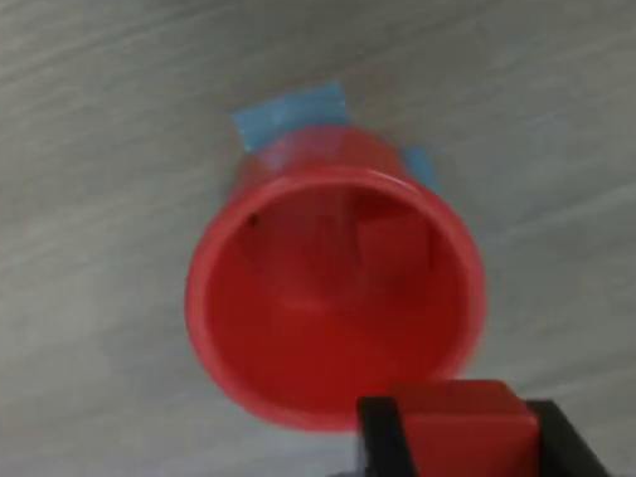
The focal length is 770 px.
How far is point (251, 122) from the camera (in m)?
0.30
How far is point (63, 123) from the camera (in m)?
0.30
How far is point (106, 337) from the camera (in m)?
0.33
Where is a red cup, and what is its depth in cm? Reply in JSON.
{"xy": [336, 276], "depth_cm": 31.1}
